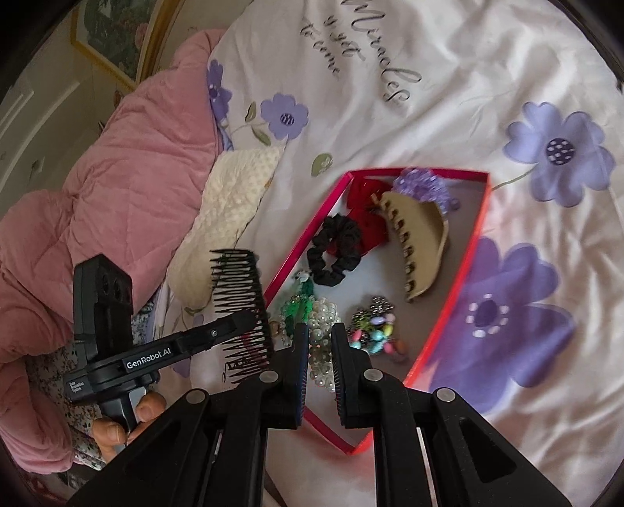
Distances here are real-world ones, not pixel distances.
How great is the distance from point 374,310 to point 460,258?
9.6 centimetres

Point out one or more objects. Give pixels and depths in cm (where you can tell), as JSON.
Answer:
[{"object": "pearl bracelet", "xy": [322, 331]}, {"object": "red box", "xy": [448, 312], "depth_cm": 17.0}]

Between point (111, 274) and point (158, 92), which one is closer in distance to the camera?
point (111, 274)

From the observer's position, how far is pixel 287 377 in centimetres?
8.0

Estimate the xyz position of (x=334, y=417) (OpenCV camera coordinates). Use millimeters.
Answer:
(16, 136, 188)

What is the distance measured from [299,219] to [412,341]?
0.284 meters

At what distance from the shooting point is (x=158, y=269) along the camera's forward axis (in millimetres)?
524

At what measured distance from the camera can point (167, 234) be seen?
1.729ft

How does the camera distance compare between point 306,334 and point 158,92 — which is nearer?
point 306,334

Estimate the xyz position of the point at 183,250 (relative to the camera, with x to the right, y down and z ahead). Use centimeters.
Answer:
(-33.5, -4.3, 53.8)

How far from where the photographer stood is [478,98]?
215 mm

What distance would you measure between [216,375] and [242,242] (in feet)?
0.949

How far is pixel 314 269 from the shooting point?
277mm

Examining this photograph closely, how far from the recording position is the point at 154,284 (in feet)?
1.746

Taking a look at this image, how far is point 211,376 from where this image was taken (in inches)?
11.59

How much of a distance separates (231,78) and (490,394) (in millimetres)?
744

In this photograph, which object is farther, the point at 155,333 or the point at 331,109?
the point at 155,333

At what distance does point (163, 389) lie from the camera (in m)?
0.332
